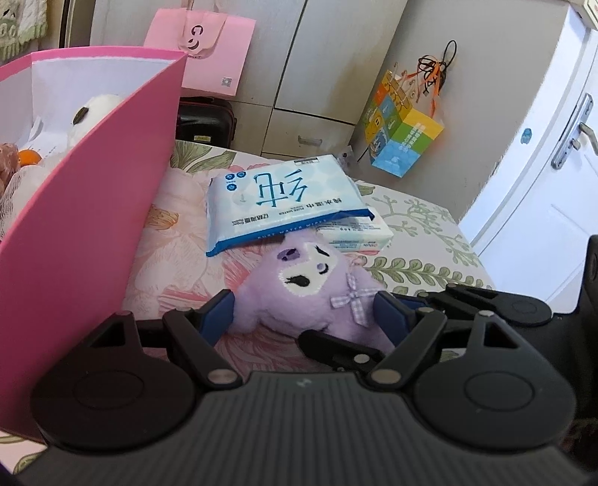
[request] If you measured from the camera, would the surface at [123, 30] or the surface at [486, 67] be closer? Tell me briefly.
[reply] The surface at [486, 67] is closer.
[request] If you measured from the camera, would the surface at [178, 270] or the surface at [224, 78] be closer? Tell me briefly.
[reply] The surface at [178, 270] is closer.
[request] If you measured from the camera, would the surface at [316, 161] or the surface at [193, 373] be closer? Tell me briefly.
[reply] The surface at [193, 373] is closer.
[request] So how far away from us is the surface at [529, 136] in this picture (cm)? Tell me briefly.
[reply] The camera is 40.0 centimetres from the surface at [529, 136].
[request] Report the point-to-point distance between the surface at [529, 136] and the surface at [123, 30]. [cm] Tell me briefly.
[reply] Roughly 113.2 centimetres in a straight line.
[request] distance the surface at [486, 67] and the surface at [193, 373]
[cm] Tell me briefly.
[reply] Roughly 73.9 centimetres.
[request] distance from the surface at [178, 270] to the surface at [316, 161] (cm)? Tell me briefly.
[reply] Around 14.8 centimetres.
